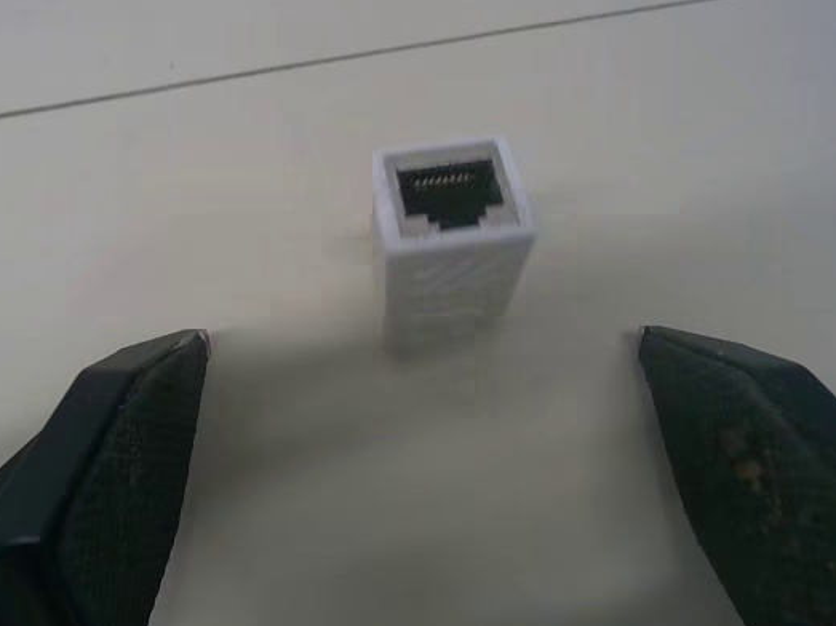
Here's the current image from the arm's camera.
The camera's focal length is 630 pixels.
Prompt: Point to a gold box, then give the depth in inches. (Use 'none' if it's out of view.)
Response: none

Prompt: To pick up the white coupler, how wide is it across, in inches? Tell me briefly. (Use 'none' if it's out of view.)
Response: Maybe 0.8 inches.

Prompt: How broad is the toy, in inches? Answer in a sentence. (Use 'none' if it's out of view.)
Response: none

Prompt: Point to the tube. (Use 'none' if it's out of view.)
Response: none

